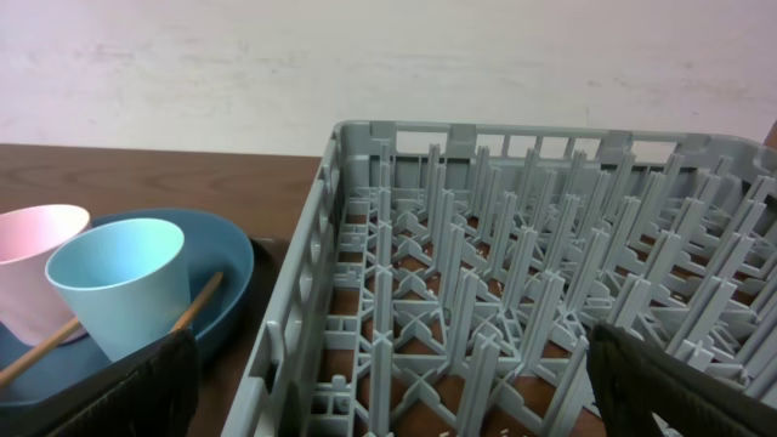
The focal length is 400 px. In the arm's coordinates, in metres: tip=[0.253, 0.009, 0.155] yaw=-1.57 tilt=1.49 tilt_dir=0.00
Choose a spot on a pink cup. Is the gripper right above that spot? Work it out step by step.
Pink cup: at (39, 226)
Spot straight below the gripper: below the image
Offset right in the image ≈ -0.259 m
Offset up in the image ≈ 0.184 m
Image right, in the arm's axes = (cos(yaw), sin(yaw)) = (cos(-1.57), sin(-1.57)) = (0.001, -1.000)
Image up, in the arm's axes = (-sin(yaw), cos(yaw)) = (1.000, 0.001)
Move = offset right × image right + offset up × image up = -0.259 × (0.001, -1.000) + 0.184 × (1.000, 0.001) = (0.184, 0.259) m
New position = tip + move = (0.253, 0.009) + (0.184, 0.259) = (0.437, 0.268) m
Length of the move = √(0.184² + 0.259²) = 0.318 m
Lined up (within 0.02 m)? 0.318 ≥ 0.02, so no
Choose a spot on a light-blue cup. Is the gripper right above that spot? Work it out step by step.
Light-blue cup: at (125, 311)
Spot straight below the gripper: below the image
Offset right in the image ≈ -0.155 m
Offset up in the image ≈ 0.110 m
Image right, in the arm's axes = (cos(yaw), sin(yaw)) = (cos(-1.57), sin(-1.57)) = (0.001, -1.000)
Image up, in the arm's axes = (-sin(yaw), cos(yaw)) = (1.000, 0.001)
Move = offset right × image right + offset up × image up = -0.155 × (0.001, -1.000) + 0.110 × (1.000, 0.001) = (0.110, 0.155) m
New position = tip + move = (0.253, 0.009) + (0.110, 0.155) = (0.363, 0.164) m
Length of the move = √(0.110² + 0.155²) = 0.190 m
Lined up (within 0.02 m)? 0.190 ≥ 0.02, so no
